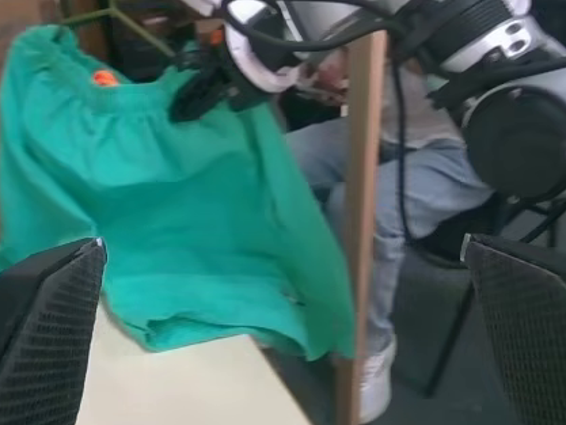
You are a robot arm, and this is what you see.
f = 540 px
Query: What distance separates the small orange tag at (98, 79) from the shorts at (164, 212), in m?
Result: roughly 0.135 meters
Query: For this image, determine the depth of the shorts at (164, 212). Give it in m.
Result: About 0.478 meters.
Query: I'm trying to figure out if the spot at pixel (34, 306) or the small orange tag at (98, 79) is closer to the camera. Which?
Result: The spot at pixel (34, 306), by the look of it.
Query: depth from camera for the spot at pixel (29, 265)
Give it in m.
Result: 0.080 meters.
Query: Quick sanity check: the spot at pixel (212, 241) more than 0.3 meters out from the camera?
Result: yes
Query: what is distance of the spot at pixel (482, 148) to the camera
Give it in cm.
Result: It's roughly 32.8 centimeters from the lens.
